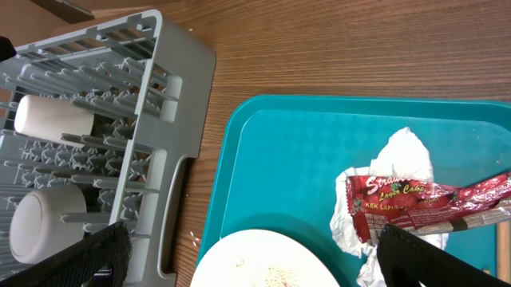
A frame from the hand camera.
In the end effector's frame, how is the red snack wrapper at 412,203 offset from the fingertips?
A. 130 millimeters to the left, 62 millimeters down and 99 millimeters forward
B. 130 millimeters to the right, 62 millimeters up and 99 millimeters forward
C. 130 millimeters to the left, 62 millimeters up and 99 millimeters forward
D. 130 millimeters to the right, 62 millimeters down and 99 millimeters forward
D

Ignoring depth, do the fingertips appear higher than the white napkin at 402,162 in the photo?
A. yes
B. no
B

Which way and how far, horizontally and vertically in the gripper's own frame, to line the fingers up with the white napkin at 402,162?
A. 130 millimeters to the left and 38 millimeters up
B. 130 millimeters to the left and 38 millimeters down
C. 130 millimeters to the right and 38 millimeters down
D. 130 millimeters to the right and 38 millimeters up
C

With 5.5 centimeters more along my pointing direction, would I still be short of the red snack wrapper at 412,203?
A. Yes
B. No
A

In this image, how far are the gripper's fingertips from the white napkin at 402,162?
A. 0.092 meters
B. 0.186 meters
B

